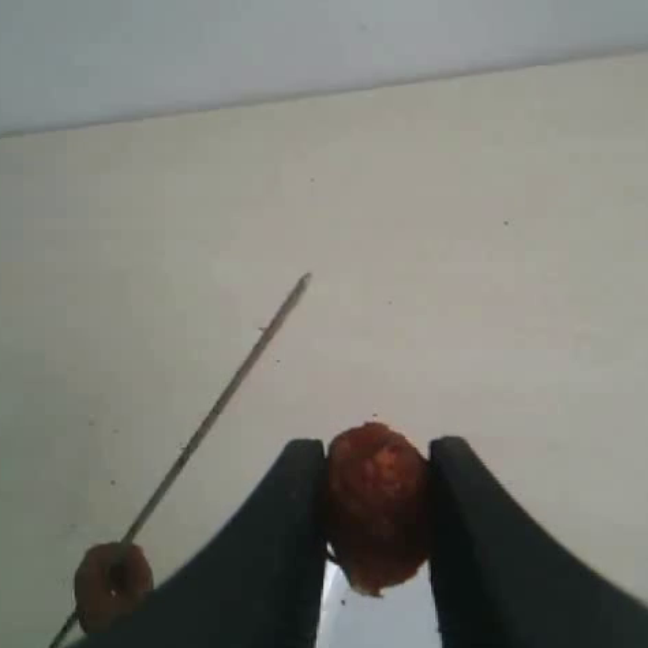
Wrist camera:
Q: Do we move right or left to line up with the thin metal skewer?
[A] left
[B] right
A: A
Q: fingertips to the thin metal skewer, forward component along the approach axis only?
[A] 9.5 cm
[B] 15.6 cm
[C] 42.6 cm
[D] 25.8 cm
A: D
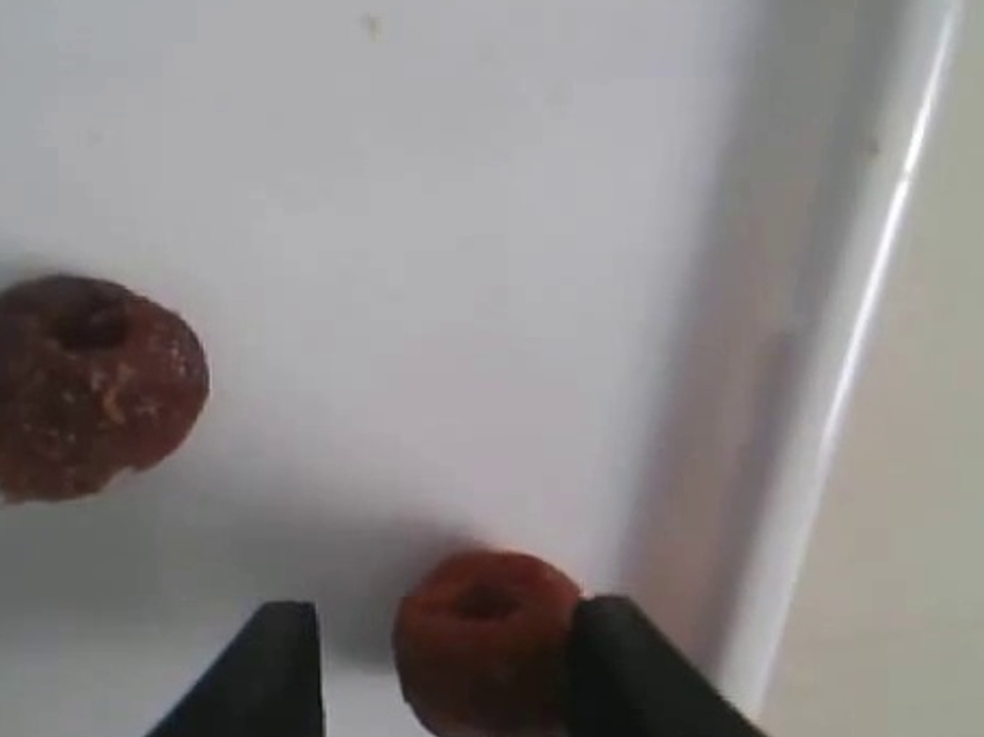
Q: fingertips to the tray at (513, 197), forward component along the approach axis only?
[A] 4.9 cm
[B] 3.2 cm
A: B
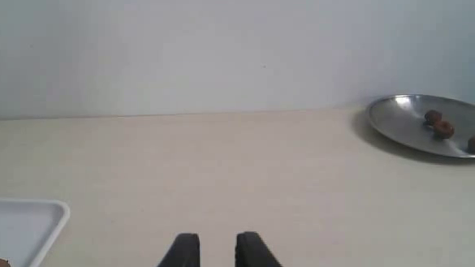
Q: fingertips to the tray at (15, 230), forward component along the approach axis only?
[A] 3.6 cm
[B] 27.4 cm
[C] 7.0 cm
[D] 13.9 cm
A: B
